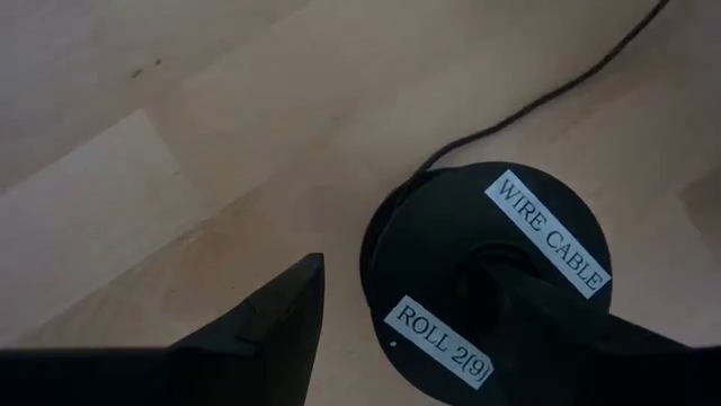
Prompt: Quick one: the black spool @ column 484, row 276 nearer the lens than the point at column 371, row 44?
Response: Yes

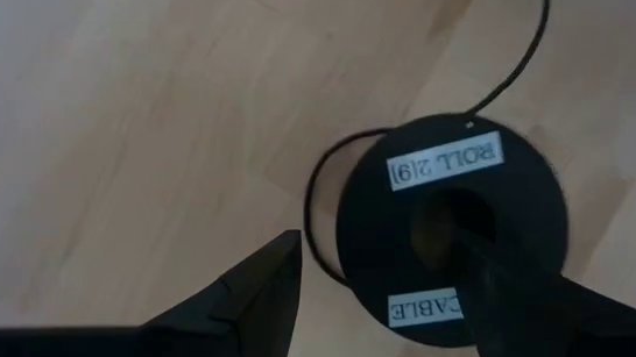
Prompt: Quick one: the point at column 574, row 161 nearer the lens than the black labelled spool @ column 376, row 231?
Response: No

